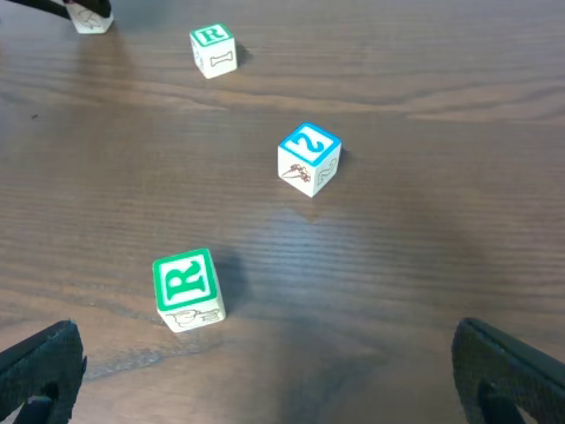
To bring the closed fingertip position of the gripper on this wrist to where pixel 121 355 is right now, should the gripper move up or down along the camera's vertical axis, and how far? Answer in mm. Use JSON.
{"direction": "down", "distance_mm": 41}

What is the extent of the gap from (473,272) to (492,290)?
0.043ft

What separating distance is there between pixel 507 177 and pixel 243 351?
0.684 ft

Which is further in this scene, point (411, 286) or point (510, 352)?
point (411, 286)

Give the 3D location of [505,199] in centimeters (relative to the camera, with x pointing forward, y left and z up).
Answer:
(25.4, -14.4, 0.8)

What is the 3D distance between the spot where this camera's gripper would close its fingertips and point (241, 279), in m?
0.13

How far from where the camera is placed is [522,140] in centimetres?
28.5

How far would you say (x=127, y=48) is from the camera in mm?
357

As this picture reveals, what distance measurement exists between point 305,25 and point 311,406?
1.108ft

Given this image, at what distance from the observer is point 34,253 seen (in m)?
0.23

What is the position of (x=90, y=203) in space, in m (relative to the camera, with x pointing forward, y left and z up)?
(0.253, 0.131, 0.006)

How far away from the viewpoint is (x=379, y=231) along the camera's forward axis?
24.0cm

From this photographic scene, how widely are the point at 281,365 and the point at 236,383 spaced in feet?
0.08

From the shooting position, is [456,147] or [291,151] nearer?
[291,151]

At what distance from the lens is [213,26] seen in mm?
319

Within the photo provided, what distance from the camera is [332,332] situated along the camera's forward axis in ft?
0.67

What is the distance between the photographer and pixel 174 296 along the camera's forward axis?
0.601 feet

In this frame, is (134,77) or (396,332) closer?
(396,332)

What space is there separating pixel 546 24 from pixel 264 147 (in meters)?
0.31

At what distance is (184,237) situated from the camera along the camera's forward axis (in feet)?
0.78

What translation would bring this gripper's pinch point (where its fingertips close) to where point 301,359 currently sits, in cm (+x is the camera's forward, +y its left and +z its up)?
(10.1, -1.5, -4.1)

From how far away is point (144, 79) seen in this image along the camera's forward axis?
12.95 inches

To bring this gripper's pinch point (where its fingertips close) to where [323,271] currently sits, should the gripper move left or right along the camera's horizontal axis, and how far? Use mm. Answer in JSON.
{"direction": "right", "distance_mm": 29}

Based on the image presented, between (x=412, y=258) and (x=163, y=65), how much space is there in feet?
0.89

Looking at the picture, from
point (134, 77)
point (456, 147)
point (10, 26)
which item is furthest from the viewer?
point (10, 26)

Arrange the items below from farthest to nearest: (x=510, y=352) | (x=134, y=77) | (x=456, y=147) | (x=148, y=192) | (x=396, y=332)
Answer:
(x=134, y=77) > (x=456, y=147) > (x=148, y=192) > (x=396, y=332) > (x=510, y=352)

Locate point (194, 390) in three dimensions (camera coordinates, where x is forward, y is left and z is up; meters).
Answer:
(0.187, 0.044, -0.088)
